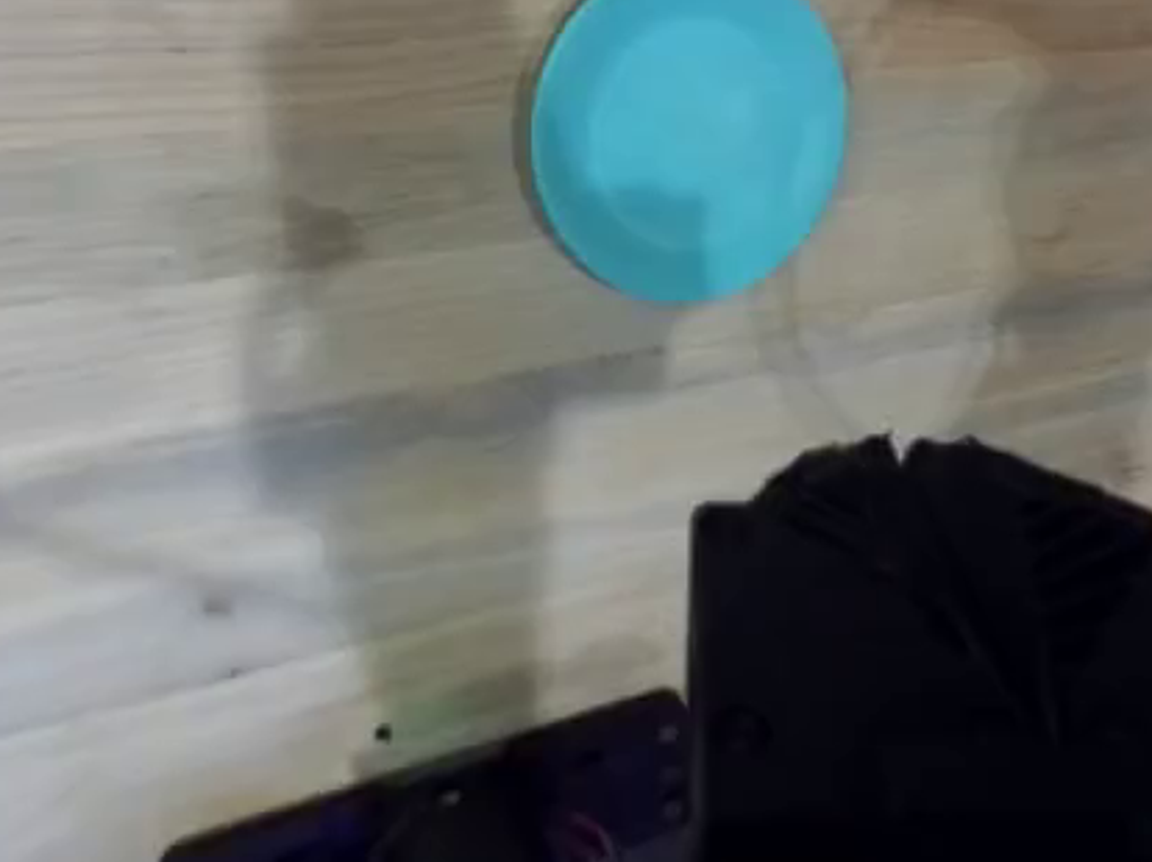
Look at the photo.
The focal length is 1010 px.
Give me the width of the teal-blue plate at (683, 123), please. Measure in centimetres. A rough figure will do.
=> Approximately 12 centimetres.
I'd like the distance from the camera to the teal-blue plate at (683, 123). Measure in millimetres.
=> Approximately 342 millimetres.
